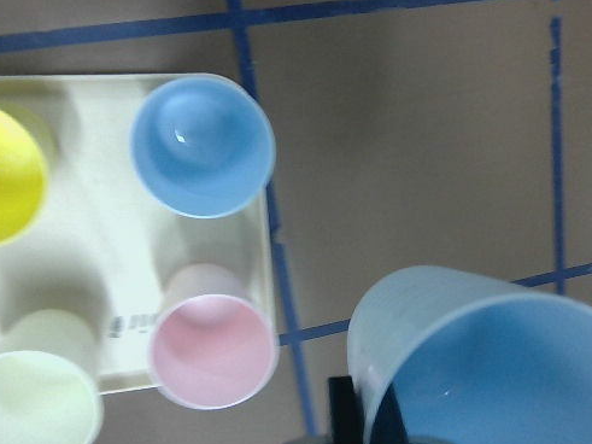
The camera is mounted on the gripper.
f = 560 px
What's the range from the camera to point column 485, row 316?
A. 38.5 centimetres B. 20.2 centimetres C. 73.2 centimetres D. 139.2 centimetres
=> B. 20.2 centimetres
Could you estimate how far point column 124, row 53 is from the camera?
A. 23.8 centimetres B. 35.9 centimetres C. 54.3 centimetres
=> B. 35.9 centimetres
Estimate the camera's range to point column 74, row 6.
A. 73.2 centimetres B. 34.7 centimetres
=> B. 34.7 centimetres
Please report the distance between the lens and point column 384, row 369.
A. 63.9 centimetres B. 13.7 centimetres C. 38.2 centimetres D. 22.9 centimetres
=> B. 13.7 centimetres
From where the camera sits, does point column 174, row 167 lie nearer than point column 440, row 179?
A. No B. Yes
=> B. Yes
